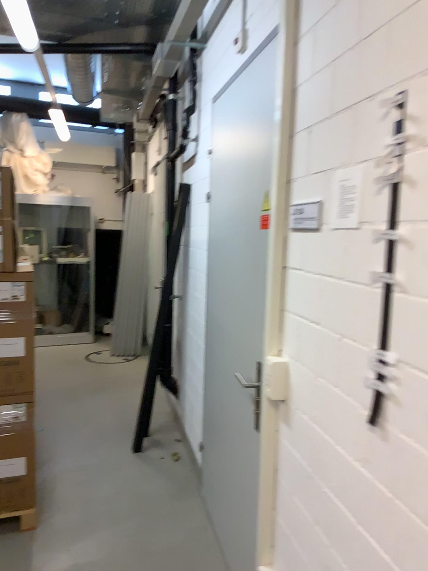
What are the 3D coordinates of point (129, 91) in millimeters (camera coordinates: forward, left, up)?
(4832, 854, 1913)

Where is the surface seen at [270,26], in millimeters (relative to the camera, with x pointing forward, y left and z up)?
(1753, -209, 933)

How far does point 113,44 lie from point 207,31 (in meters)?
1.23

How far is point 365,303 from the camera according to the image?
1.15 meters

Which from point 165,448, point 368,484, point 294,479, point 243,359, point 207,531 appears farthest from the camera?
point 165,448

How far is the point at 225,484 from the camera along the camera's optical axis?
2.35 metres

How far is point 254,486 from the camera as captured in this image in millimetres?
1896

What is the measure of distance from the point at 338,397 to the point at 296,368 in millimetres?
283

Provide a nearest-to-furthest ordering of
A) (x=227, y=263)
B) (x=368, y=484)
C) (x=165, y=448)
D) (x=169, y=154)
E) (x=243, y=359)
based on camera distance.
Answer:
(x=368, y=484), (x=243, y=359), (x=227, y=263), (x=165, y=448), (x=169, y=154)

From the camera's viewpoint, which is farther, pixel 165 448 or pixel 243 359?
pixel 165 448

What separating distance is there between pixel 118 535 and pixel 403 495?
1.94 m

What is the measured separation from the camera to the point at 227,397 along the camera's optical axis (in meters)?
2.32

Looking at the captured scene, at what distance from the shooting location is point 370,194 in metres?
1.12

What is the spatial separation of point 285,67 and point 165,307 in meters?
2.13

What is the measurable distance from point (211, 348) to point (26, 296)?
1.02 metres

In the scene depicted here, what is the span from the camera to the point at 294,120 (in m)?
1.58

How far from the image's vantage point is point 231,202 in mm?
2244

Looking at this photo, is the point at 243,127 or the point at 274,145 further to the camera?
the point at 243,127

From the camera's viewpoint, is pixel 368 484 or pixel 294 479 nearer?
pixel 368 484

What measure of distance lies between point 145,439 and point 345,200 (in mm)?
2823

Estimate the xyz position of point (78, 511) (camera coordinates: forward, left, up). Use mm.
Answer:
(2666, 760, -1301)

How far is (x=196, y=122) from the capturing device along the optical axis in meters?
3.12

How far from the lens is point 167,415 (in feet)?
12.9
